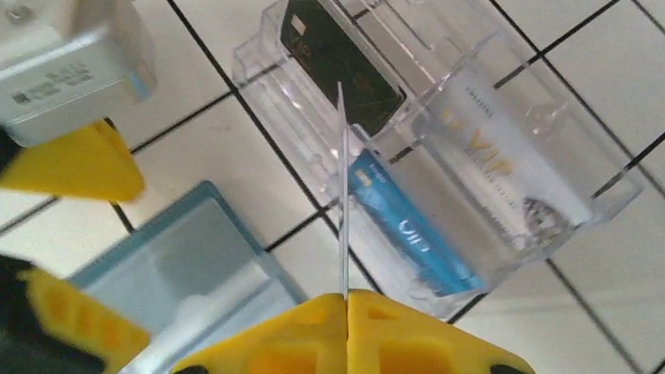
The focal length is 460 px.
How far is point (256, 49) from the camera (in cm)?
31.4
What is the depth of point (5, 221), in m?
0.27
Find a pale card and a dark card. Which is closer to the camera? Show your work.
Pale card: pixel (497, 161), depth ≈ 22.3 cm
Dark card: pixel (336, 58), depth ≈ 25.1 cm
Compare the depths: 22.3 < 25.1
Answer: pale card
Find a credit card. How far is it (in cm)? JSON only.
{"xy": [402, 218], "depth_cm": 25.3}
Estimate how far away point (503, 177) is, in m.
0.23
